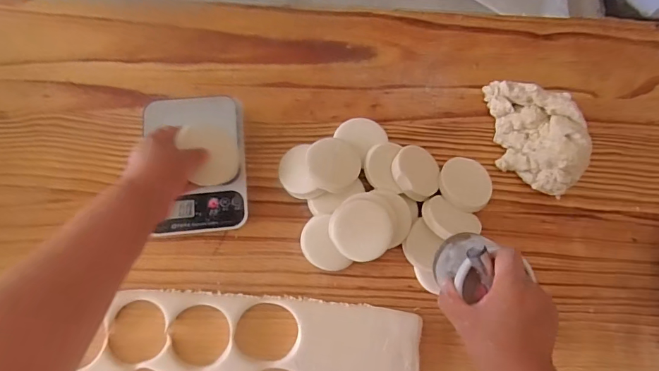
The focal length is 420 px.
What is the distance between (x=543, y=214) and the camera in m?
0.578

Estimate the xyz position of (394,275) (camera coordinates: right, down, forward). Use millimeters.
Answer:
(85, 118, 552)

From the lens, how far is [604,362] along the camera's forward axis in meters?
0.530

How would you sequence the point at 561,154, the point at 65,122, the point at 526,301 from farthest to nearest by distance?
the point at 65,122 → the point at 561,154 → the point at 526,301

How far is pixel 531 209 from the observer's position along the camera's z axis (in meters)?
0.581

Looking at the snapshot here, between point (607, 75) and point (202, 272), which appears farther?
point (607, 75)

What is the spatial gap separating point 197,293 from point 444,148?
1.262ft

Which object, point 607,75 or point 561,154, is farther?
point 607,75

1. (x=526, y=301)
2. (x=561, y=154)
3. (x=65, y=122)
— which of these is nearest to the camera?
(x=526, y=301)

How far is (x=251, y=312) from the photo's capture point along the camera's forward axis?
52.7 centimetres

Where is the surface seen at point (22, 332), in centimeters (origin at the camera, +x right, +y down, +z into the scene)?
(-17.4, 8.3, 23.7)

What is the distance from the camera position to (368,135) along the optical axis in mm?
562

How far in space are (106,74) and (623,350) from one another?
792 millimetres

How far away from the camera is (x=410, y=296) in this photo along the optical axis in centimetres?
54.3

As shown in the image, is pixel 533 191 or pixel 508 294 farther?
pixel 533 191

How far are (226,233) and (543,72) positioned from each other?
20.21 inches

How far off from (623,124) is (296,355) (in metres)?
0.548

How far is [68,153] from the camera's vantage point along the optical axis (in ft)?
1.974

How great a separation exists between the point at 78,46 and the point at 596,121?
0.761 meters

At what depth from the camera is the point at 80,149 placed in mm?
602

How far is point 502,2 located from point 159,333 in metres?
1.317

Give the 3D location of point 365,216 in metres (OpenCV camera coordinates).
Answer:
(0.043, 0.037, 0.507)

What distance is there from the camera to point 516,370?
348 mm
